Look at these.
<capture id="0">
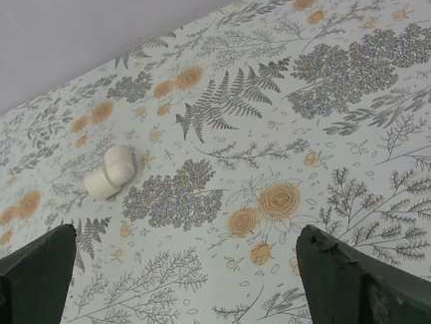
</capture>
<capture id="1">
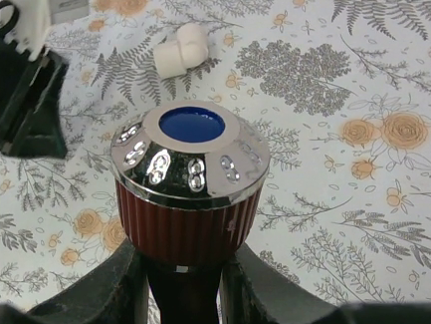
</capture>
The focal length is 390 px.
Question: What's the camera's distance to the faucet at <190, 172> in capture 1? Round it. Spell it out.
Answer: Eight centimetres.

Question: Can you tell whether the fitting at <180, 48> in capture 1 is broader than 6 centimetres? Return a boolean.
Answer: False

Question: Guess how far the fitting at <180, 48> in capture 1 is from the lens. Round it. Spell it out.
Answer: Forty-four centimetres.

